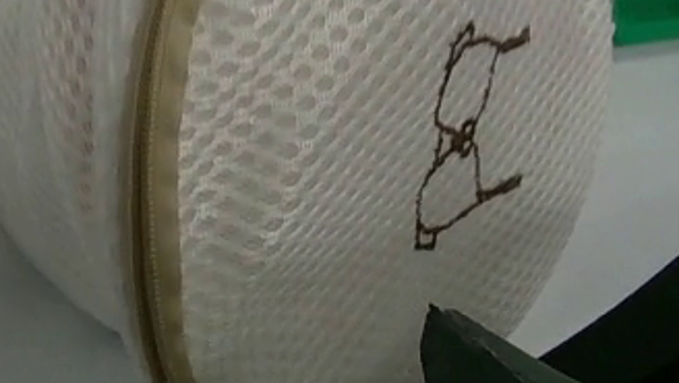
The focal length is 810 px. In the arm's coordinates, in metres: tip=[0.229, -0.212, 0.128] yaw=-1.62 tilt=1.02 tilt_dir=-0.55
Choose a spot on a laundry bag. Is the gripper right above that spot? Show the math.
Laundry bag: at (290, 63)
Going straight down, the gripper lands at: (201, 321)
Offset right in the picture ≈ 0.009 m
Offset up in the picture ≈ 0.046 m
Picture right, in the arm's axes = (cos(yaw), sin(yaw)) = (cos(-1.62), sin(-1.62)) = (-0.049, -0.999)
Picture up, in the arm's axes = (-sin(yaw), cos(yaw)) = (0.999, -0.049)
Move = offset right × picture right + offset up × picture up = 0.009 × (-0.049, -0.999) + 0.046 × (0.999, -0.049) = (0.046, -0.011) m
Goal = tip + move = (0.229, -0.212) + (0.046, -0.011) = (0.275, -0.223) m
Distance to move = √(0.046² + (-0.011)²) = 0.047 m
Lined up (within 0.02 m)? 0.047 ≥ 0.02, so no
